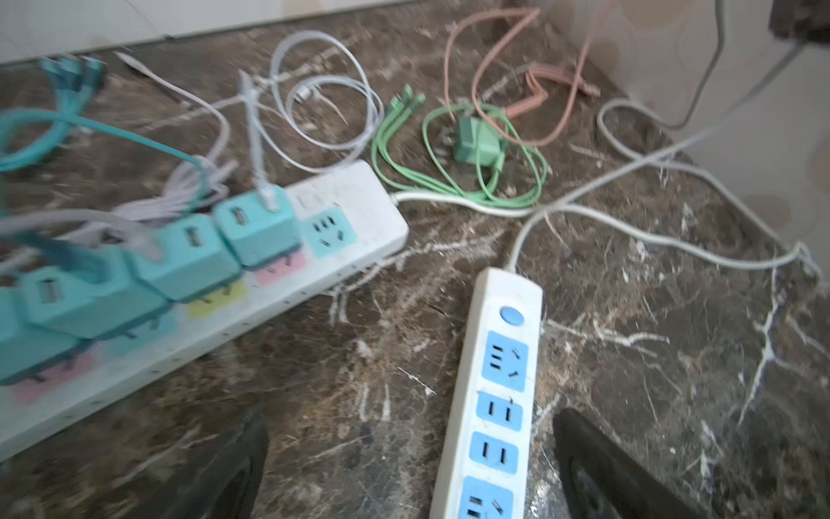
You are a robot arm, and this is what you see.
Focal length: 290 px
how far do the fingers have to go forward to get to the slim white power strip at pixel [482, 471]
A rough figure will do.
5 cm
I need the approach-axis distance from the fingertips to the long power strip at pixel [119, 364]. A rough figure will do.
6 cm
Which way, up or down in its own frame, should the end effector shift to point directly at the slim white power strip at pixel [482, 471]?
down
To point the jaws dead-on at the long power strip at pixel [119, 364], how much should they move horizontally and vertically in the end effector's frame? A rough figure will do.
left by 17 cm and down by 4 cm
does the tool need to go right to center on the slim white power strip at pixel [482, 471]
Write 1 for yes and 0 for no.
1
